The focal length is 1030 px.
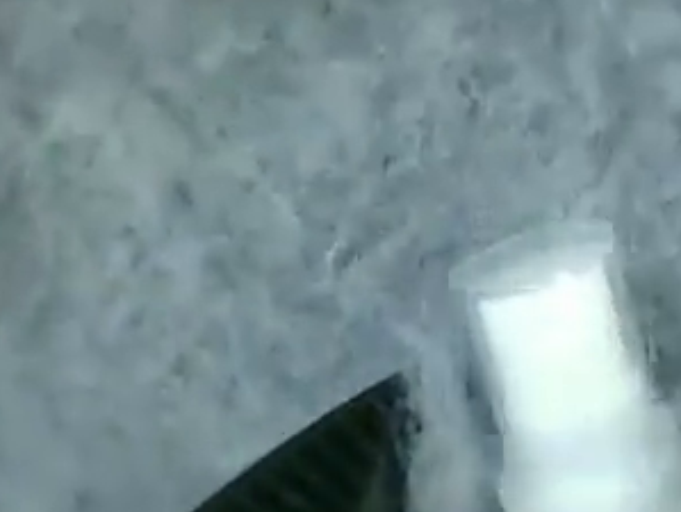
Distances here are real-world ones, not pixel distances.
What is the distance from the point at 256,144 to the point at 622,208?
43 mm

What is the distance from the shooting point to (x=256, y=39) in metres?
0.115

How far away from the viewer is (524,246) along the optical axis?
0.386 feet

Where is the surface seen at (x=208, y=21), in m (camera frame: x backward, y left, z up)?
(-0.116, 0.014, 0.026)

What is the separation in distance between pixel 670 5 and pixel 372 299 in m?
0.048

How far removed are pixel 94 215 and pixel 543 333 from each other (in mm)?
55

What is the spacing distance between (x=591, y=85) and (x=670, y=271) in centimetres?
2.4

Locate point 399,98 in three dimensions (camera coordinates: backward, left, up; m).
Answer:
(-0.115, -0.007, 0.018)

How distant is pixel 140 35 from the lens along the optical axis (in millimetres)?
118

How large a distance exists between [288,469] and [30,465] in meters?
0.045

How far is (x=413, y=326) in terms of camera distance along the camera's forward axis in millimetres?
124

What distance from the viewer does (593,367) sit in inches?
4.22

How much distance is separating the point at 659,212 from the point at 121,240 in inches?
2.50

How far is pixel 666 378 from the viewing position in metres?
0.120

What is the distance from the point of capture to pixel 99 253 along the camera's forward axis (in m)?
0.128

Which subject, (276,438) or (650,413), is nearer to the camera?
(650,413)

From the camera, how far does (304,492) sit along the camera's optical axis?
0.357 feet

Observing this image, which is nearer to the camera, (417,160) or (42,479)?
(417,160)

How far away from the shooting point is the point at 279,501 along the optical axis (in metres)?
0.108

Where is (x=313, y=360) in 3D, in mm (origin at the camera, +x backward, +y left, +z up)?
(-128, 3, -13)

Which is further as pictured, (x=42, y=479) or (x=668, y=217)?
(x=42, y=479)
